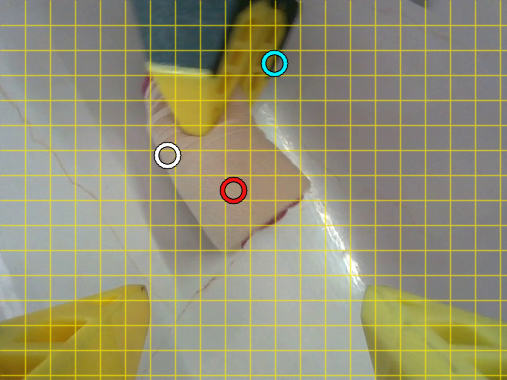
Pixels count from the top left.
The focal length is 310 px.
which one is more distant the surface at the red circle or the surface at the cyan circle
Farther: the surface at the cyan circle
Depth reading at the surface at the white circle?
About 15.6 cm from the camera.
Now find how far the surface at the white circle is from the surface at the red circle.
I get 4.2 cm.
